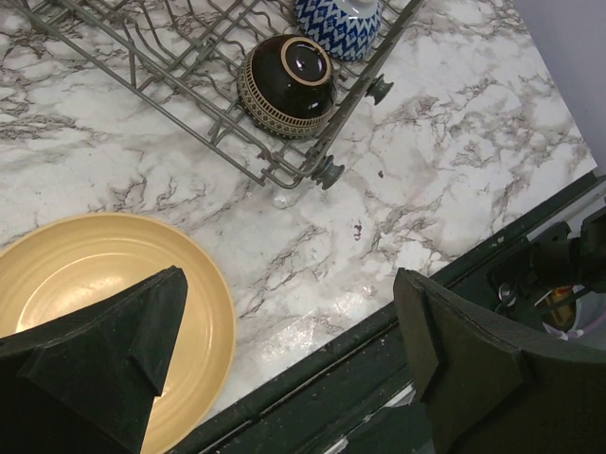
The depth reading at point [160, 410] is 30.3 cm.
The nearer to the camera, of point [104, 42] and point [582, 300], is point [104, 42].
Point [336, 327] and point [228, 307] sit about 12.5 cm from each other.
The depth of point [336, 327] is 39.5 cm.
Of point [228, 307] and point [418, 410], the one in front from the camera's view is point [228, 307].
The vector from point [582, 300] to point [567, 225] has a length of 11.6 cm.
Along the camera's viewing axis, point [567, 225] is 57.4 cm out.
